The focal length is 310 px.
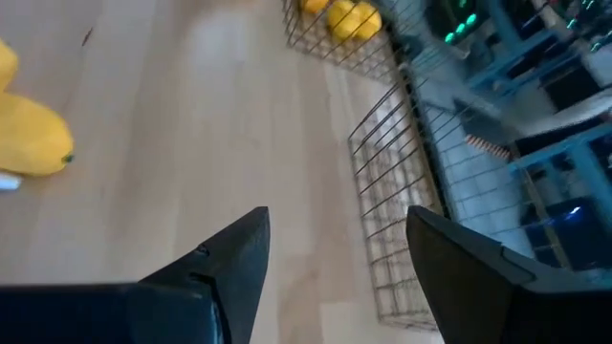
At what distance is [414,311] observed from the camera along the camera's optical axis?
372 mm

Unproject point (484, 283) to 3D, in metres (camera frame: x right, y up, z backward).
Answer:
(0.038, -0.024, -0.066)

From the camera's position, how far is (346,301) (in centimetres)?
32.7

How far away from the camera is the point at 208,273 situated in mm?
62

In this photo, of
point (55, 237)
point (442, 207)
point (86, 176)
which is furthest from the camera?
point (442, 207)

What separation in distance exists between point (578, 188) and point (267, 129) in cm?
373.8

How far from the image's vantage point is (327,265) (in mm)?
334

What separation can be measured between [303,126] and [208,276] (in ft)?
1.155

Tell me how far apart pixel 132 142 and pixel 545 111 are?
180.15 inches

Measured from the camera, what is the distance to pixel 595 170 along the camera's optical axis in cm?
287.2

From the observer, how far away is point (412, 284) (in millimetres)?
389

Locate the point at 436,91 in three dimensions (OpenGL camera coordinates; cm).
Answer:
(128.2, 78.7, -301.6)

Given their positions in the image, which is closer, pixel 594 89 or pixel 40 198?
pixel 40 198

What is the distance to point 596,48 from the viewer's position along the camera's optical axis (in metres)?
3.369

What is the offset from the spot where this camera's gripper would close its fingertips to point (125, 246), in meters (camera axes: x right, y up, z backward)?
(-0.150, -0.039, -0.131)

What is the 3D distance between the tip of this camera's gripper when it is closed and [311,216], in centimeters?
24.2

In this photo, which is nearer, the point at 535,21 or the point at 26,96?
the point at 26,96

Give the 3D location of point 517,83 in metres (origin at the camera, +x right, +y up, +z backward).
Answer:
(2.580, 1.072, -3.731)

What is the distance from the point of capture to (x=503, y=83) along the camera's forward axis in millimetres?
3769

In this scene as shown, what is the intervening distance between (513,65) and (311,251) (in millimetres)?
4269

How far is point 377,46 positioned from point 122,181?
1.729ft

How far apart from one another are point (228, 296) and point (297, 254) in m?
0.259

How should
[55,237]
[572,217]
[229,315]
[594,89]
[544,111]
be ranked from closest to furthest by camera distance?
[229,315], [55,237], [572,217], [594,89], [544,111]

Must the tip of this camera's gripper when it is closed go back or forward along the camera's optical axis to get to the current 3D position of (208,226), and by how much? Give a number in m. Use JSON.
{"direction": "forward", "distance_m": 0.172}

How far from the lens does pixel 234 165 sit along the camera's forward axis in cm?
32.3

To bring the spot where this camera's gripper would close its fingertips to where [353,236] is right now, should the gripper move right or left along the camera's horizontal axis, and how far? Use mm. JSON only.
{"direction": "right", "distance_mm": 47}

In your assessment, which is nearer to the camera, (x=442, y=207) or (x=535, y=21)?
(x=442, y=207)
